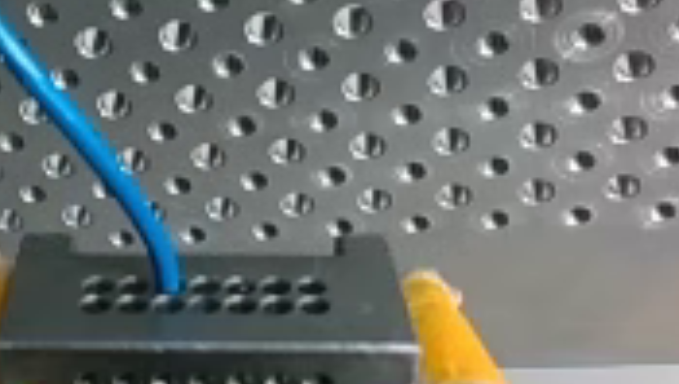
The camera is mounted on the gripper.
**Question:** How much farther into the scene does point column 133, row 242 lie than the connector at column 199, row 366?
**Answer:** by 20.9 centimeters

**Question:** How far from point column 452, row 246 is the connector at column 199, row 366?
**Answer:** Somewhere around 21.2 centimeters.

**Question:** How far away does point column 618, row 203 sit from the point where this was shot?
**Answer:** That's 30.5 centimeters.

